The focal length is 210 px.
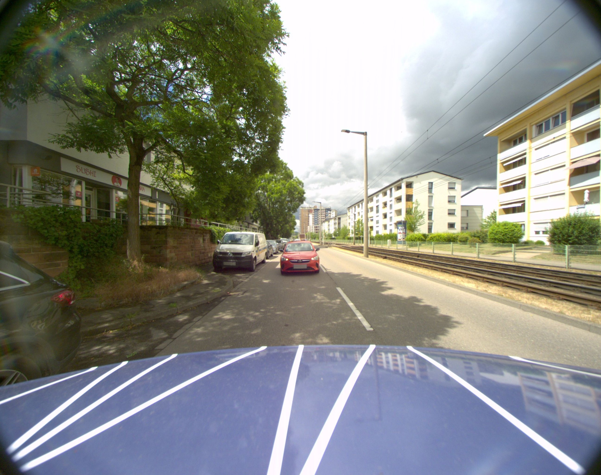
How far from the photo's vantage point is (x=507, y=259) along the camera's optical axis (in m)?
14.5

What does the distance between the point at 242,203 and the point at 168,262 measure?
3.56m

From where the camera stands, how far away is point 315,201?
4760cm

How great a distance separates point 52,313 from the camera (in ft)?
6.54

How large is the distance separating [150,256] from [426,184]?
4789 cm

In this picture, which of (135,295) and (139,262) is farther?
(139,262)

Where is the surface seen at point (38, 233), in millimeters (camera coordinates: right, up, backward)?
(-4823, 122, -3862)

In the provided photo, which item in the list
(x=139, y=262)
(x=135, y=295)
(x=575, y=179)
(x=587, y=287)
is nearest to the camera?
(x=135, y=295)

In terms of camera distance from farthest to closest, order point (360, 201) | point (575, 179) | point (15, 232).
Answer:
point (360, 201) > point (575, 179) > point (15, 232)

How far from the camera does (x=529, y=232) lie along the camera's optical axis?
22.9 meters

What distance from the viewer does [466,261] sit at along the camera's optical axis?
14.4 metres

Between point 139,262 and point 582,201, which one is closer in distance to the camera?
point 139,262

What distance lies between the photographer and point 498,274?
32.2ft

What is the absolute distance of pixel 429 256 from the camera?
18426 mm

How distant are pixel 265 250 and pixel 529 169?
29700mm

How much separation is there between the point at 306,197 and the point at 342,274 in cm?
2421

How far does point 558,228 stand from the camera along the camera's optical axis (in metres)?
13.4

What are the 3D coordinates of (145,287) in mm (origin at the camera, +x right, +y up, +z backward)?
(-4096, -1233, -5520)

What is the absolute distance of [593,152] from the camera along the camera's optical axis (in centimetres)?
1737

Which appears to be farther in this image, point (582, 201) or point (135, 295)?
point (582, 201)

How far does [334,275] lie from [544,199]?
2692 cm

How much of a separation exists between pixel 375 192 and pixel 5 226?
198 ft

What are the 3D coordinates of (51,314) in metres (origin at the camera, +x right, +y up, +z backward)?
(-2.34, -0.70, -1.98)
